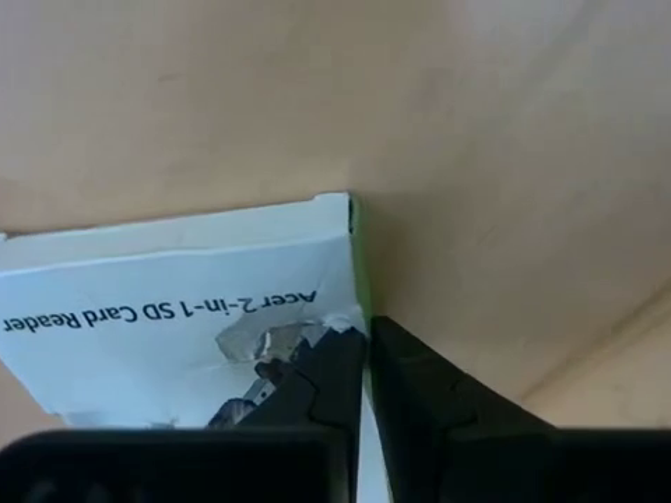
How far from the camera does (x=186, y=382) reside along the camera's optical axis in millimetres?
102

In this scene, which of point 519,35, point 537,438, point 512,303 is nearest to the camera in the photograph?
point 537,438

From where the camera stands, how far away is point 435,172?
0.084 m

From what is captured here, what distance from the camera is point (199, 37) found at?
7.1cm

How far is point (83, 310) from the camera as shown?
3.57 inches

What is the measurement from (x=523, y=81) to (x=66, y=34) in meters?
0.074

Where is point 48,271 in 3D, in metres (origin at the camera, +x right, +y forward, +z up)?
(-0.055, 0.085, -0.004)

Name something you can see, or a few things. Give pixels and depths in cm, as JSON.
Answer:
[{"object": "table", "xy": [530, 166], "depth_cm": 8.3}, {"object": "white packet", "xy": [175, 324], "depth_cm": 9.2}]

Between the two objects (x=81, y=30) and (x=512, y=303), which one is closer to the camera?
(x=81, y=30)

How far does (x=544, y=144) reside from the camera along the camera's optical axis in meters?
0.081

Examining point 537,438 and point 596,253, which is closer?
point 537,438

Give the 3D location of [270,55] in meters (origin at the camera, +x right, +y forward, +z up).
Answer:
(-0.011, 0.073, 0.032)

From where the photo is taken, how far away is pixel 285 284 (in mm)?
85

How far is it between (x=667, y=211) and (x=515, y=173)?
0.032 m

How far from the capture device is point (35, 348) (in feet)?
0.319

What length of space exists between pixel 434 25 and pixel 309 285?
4.8 centimetres

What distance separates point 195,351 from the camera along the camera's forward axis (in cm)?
9.6

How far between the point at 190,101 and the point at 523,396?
0.358ft
